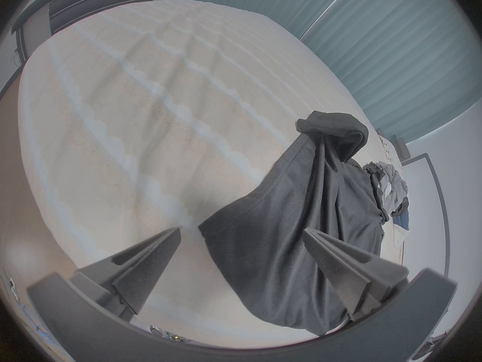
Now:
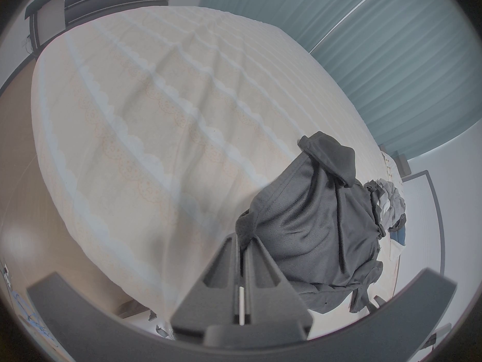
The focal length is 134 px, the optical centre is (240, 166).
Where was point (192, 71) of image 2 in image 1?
[163, 54]
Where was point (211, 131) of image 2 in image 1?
[178, 108]
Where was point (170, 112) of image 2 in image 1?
[135, 94]
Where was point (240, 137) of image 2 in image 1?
[212, 113]
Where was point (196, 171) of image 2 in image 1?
[159, 149]
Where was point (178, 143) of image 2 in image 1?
[141, 122]
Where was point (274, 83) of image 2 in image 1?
[255, 62]
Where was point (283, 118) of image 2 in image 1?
[265, 95]
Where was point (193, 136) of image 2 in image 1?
[158, 114]
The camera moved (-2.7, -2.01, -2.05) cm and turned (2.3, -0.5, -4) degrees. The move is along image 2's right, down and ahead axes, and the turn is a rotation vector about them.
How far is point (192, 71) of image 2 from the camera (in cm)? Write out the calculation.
Match in image 1: (163, 54)
Lens distortion: too large to triangulate
Depth by eye ~ 16.8 cm
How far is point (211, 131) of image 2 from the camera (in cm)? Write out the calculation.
Match in image 1: (178, 108)
Lens distortion: too large to triangulate
Depth by eye ~ 15.2 cm
